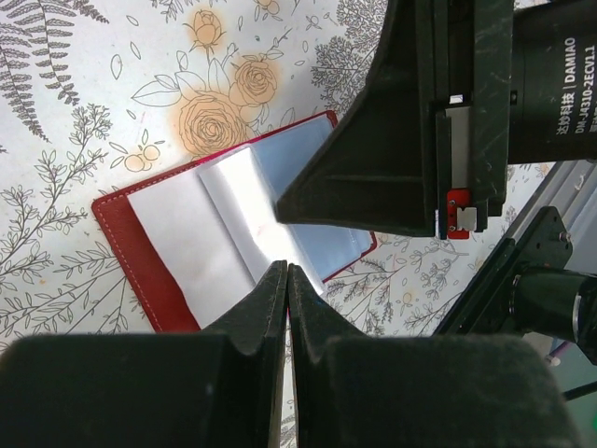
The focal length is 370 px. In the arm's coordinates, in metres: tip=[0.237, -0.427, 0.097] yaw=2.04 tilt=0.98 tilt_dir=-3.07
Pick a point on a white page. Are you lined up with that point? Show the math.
White page: pixel (201, 229)
Where the gripper would land if it went straight down: (224, 257)
Error right in the image: about -0.014 m
Error up in the image: about 0.016 m
Image right, in the arm's axes = (cos(yaw), sin(yaw)) = (cos(2.04), sin(2.04)) = (-0.452, 0.892)
Image up, in the arm's axes = (-sin(yaw), cos(yaw)) = (-0.892, -0.452)
Move = error right * image right + error up * image up = -0.014 * (-0.452, 0.892) + 0.016 * (-0.892, -0.452) = (-0.008, -0.020) m
New position = tip + move = (0.237, -0.427) + (-0.008, -0.020) = (0.229, -0.447) m
Distance to move = sqrt((-0.008)^2 + (-0.020)^2) = 0.022 m
Lined up (within 0.02 m)? 0.022 >= 0.02, so no
